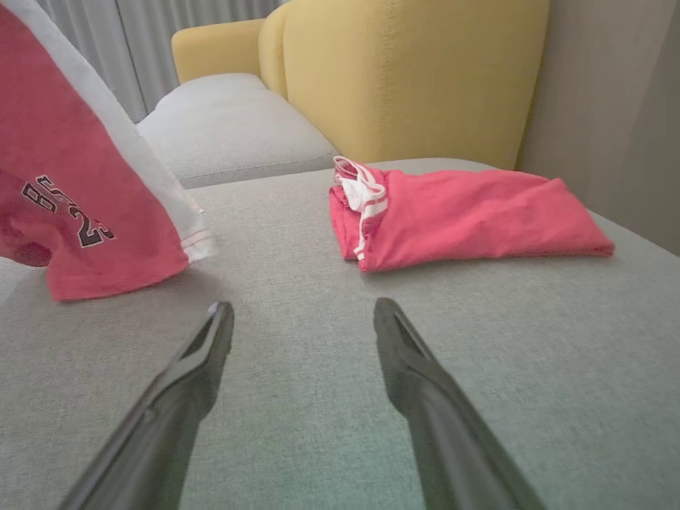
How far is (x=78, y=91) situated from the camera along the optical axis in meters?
0.18

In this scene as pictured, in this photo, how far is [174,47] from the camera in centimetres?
250.4

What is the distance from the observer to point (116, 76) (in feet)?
10.28

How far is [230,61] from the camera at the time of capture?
8.511ft

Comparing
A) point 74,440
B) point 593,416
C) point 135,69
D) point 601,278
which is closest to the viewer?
point 74,440

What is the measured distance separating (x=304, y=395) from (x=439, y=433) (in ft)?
0.42

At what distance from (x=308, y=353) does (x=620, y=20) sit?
664 millimetres

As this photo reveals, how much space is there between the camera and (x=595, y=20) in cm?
57.6

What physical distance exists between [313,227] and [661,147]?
0.60m

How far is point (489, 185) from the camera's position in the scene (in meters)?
0.34

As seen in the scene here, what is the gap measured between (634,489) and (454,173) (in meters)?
0.28

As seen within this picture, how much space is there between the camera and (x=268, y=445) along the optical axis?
6.41 inches

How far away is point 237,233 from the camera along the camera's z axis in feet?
1.04

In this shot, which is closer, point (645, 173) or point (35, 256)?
point (35, 256)

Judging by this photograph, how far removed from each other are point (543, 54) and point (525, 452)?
0.71 m

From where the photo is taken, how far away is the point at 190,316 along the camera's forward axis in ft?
0.74

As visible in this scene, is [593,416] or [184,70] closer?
[593,416]

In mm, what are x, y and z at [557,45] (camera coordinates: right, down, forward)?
(360, -348, 637)

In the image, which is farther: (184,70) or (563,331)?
(184,70)

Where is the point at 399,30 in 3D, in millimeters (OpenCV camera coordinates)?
(91, -349, 579)

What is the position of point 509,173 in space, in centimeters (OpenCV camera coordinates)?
(16.3, -7.8, 36.5)

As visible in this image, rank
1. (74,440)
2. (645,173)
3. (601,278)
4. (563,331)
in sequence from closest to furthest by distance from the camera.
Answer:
(74,440), (563,331), (601,278), (645,173)

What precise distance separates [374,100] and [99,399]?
618 millimetres
